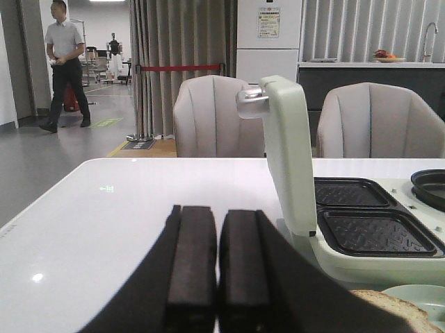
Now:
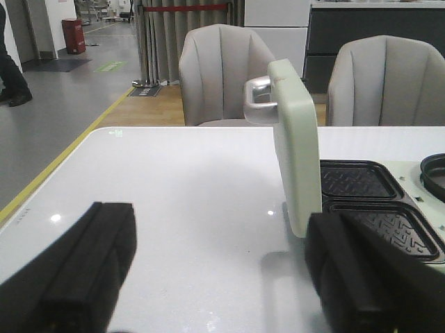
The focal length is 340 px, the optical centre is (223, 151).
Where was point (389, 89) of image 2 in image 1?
[376, 131]
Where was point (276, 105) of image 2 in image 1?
[267, 98]
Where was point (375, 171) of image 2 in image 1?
[367, 186]
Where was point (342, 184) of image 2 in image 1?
[335, 197]
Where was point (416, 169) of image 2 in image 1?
[408, 184]
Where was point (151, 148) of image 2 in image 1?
[144, 175]
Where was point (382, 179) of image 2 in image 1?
[374, 192]
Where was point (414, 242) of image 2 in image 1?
[411, 242]
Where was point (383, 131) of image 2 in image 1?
[373, 161]
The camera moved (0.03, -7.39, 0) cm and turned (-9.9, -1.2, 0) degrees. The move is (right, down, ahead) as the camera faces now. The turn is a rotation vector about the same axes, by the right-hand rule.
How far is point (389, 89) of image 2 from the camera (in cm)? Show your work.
In image 1: (376, 131)
Lens distortion: small
Corrected for the turn = (376, 131) rotated by (9.9, 1.2, 0) degrees = (389, 70)
Parallax in y = 70 - 89 = -19 px
Pixels from centre = 70 - 151 = -81 px
Depth = (focal length * move down - pixels from centre * move ahead) / parallax = (340 * (-7.39) - (-81) * 0) / (-19) = (-2512.6 - 0) / (-19) = -2512.6 / (-19) = 132.2 cm
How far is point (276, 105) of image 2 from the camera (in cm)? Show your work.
In image 1: (267, 98)
Lens distortion: small
Corrected for the turn = (267, 98) rotated by (9.9, 1.2, 0) degrees = (276, 35)
Parallax in y = 35 - 105 = -70 px
Pixels from centre = 35 - 151 = -116 px
Depth = (focal length * move down - pixels from centre * move ahead) / parallax = (340 * (-7.39) - (-116) * 0) / (-70) = (-2512.6 - 0) / (-70) = -2512.6 / (-70) = 35.9 cm
